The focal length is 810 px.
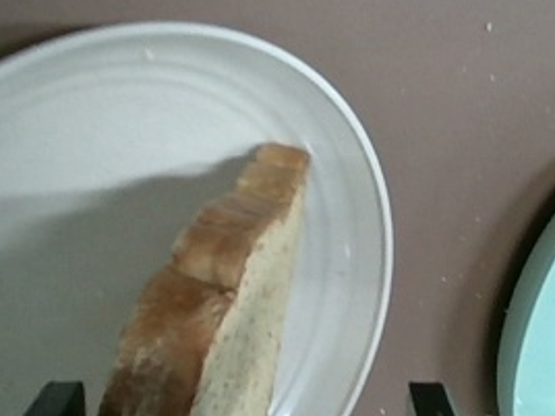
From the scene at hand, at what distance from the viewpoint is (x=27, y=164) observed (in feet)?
0.74

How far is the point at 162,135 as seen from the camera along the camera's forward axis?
0.25 m

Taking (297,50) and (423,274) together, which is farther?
(423,274)

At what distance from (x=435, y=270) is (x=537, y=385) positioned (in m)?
0.12

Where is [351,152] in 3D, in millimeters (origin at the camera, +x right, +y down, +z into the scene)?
(27, -21, 291)

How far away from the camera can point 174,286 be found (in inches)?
6.60

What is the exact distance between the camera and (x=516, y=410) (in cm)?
40.7

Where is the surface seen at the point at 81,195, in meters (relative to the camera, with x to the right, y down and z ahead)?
(-0.058, -0.004, 0.242)

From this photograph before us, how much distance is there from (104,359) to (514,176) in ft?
0.73

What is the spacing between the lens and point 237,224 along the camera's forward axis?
0.623 ft

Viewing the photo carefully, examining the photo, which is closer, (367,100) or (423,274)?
(367,100)

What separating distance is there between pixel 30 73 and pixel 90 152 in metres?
0.04

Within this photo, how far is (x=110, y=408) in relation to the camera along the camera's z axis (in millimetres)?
152

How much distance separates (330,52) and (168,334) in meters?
0.17

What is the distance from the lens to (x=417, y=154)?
34.1cm

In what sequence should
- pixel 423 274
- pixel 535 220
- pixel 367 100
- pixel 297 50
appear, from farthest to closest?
pixel 535 220 > pixel 423 274 > pixel 367 100 > pixel 297 50

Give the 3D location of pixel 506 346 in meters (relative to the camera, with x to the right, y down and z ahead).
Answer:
(0.115, 0.068, 0.408)

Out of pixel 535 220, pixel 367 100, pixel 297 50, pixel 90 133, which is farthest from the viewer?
pixel 535 220

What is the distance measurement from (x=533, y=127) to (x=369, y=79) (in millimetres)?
120

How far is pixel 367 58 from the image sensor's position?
306mm

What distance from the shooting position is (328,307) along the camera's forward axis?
32.0cm

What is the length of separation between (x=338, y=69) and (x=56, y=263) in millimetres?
125
